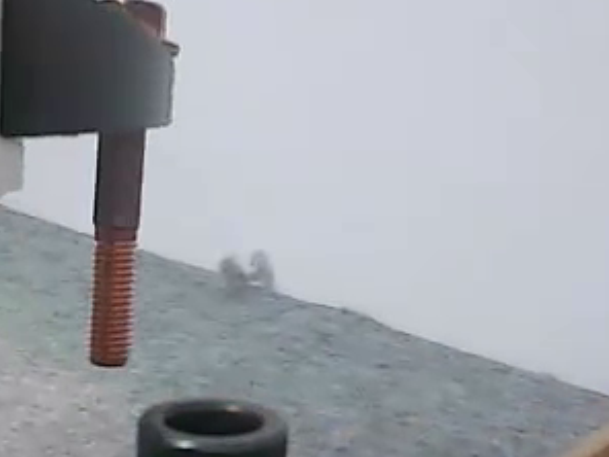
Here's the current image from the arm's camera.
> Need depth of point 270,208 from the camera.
0.502 m
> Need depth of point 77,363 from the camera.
0.378 m
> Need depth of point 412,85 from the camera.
0.450 m
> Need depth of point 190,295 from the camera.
0.478 m
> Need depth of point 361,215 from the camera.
0.472 m
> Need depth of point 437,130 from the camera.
0.446 m
